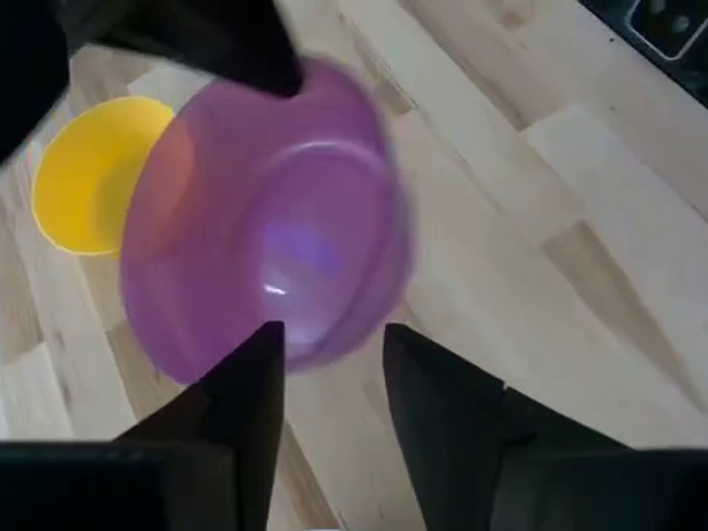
(1) How should I move — left/right, up/down — so the gripper aims at the purple bowl seen at (269, 229)?
A: right 2 centimetres, up 0 centimetres B: left 2 centimetres, up 0 centimetres
Solution: B
(2) How far is it, along the gripper's heading, from the fingertips to the purple bowl seen at (269, 229)?
A: 6 centimetres B: 10 centimetres
Solution: B
(3) sideways offset the yellow bowl seen at (99, 149) vs gripper
A: left 16 centimetres B: right 16 centimetres
Solution: A
(4) on the wrist cam picture how far up or down is the yellow bowl seen at (99, 149) from where the fingers aim
Round it.
Solution: Up 2 centimetres.
(5) What depth does the camera see the yellow bowl seen at (99, 149) at?
A: 36 centimetres B: 20 centimetres
Solution: A
